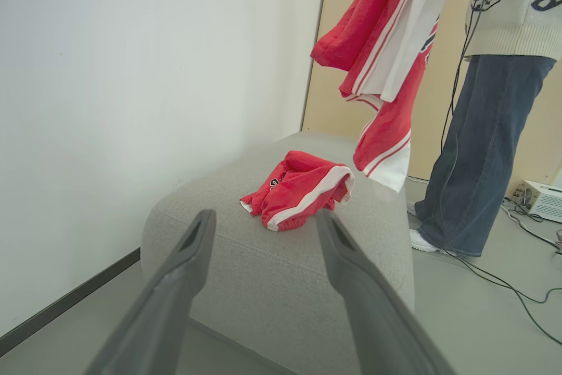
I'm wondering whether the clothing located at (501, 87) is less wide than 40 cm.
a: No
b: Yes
b: Yes
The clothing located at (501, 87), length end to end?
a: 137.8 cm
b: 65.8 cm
b: 65.8 cm
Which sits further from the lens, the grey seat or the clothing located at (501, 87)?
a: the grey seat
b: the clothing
b: the clothing
